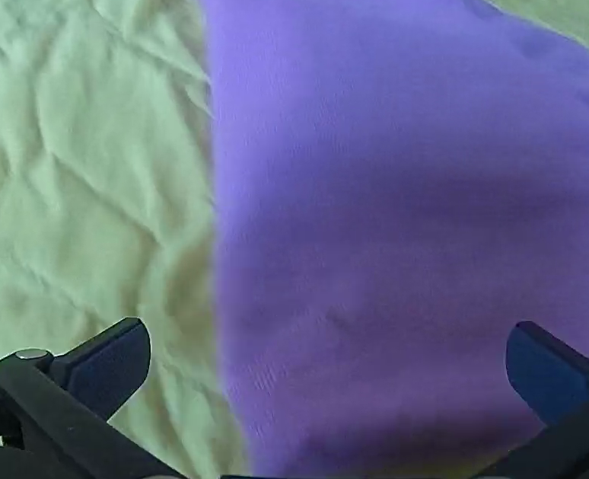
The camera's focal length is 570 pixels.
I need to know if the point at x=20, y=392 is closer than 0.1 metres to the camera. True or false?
true

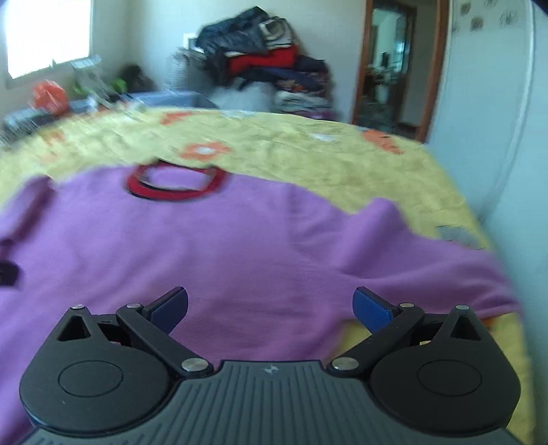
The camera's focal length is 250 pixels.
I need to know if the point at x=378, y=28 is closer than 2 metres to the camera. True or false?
false

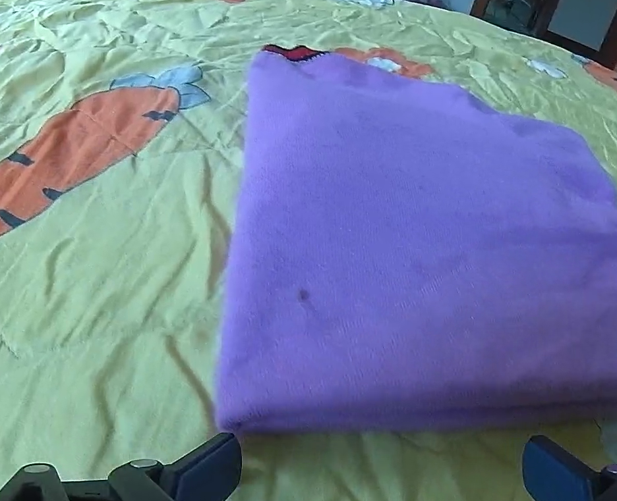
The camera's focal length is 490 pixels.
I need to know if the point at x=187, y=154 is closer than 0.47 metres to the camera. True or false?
true

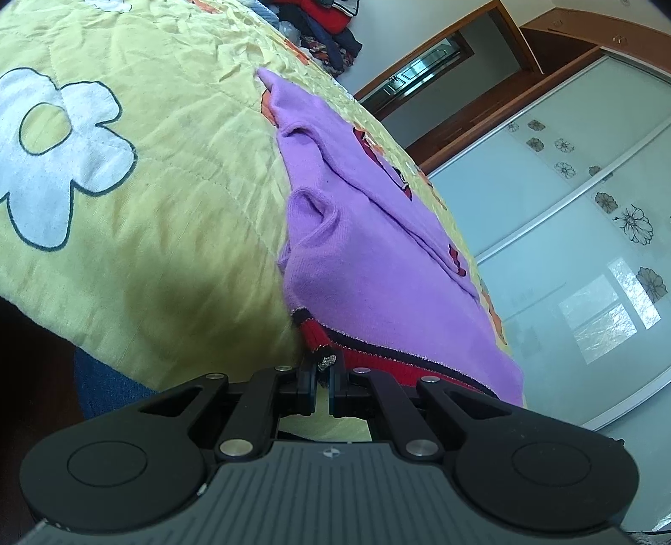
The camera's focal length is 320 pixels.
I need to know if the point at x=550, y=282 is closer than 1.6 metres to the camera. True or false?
true

